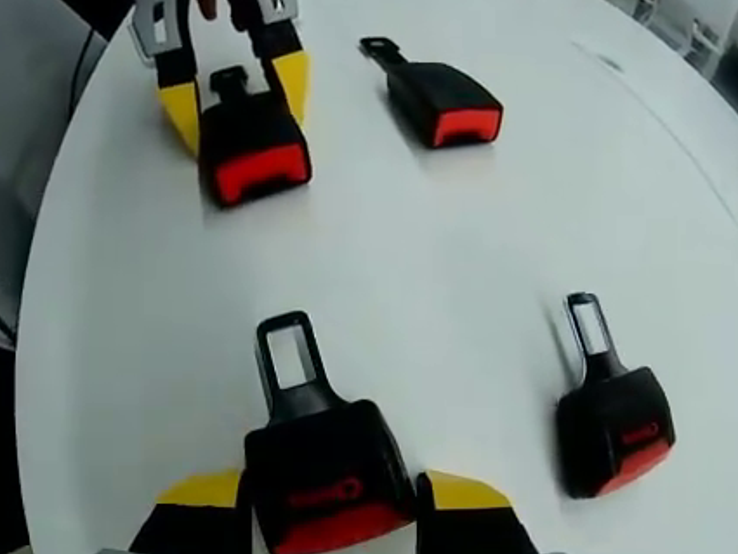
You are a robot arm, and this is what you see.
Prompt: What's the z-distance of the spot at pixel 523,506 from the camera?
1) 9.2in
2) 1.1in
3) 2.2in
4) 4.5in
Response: 4

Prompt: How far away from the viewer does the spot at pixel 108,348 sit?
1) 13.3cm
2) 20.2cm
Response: 1

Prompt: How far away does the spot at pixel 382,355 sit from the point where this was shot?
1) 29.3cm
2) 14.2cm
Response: 2

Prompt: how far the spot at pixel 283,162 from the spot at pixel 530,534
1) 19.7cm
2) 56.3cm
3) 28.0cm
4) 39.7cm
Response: 1

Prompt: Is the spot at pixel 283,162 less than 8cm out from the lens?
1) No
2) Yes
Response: 1

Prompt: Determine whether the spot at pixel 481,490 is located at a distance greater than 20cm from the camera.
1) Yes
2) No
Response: 2

